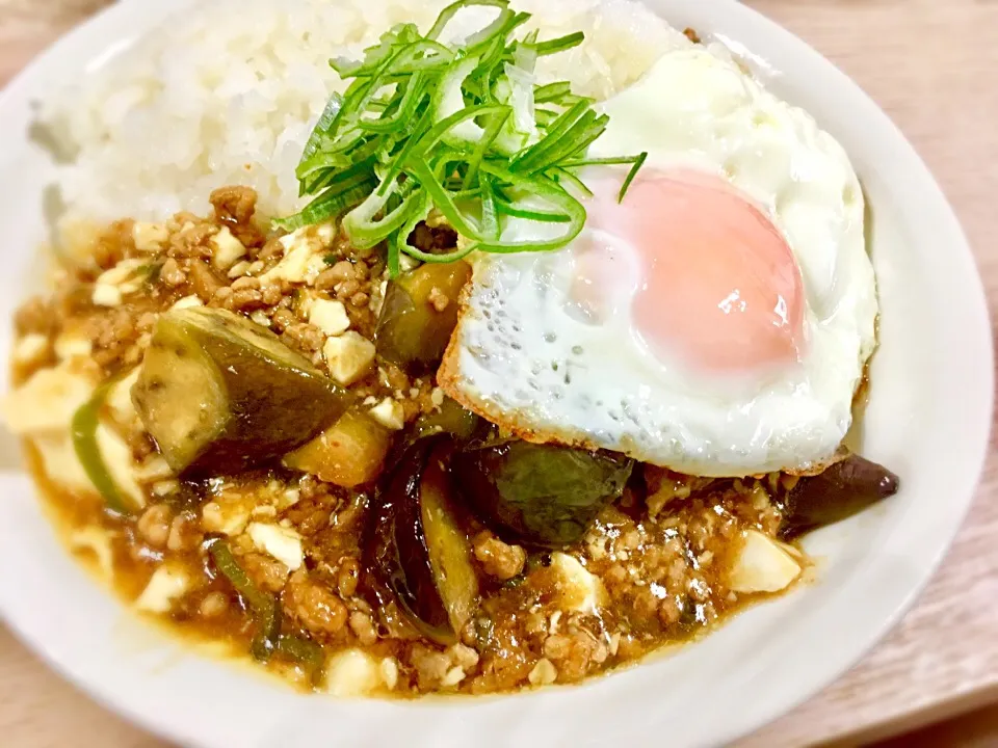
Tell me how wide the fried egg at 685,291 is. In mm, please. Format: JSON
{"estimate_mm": 96}
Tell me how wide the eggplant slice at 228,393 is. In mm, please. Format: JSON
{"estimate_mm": 34}
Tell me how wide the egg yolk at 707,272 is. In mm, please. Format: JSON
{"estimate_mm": 39}
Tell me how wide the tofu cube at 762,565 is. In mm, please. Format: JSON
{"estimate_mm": 15}
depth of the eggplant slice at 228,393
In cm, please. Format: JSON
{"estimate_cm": 21.7}
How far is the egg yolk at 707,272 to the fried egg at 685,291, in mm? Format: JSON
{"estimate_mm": 7}
